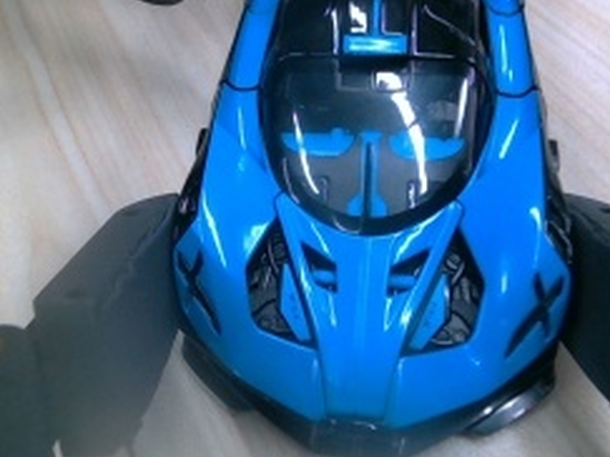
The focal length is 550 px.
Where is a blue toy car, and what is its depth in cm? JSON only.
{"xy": [370, 242], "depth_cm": 7.6}
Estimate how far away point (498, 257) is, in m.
0.074
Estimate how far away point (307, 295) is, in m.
0.075
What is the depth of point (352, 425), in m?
0.070
